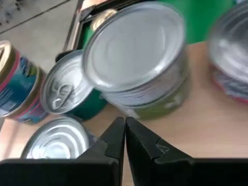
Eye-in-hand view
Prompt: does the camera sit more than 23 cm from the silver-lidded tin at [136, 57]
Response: No

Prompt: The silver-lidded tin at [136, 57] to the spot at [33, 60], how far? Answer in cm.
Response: Somewhere around 253.0 cm.

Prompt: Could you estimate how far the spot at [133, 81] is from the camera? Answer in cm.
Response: The spot at [133, 81] sits about 11.8 cm away.

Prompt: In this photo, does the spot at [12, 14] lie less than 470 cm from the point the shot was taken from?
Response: Yes

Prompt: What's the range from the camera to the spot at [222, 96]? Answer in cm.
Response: I'd estimate 14.7 cm.

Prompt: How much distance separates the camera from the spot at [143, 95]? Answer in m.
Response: I'd say 0.128 m.

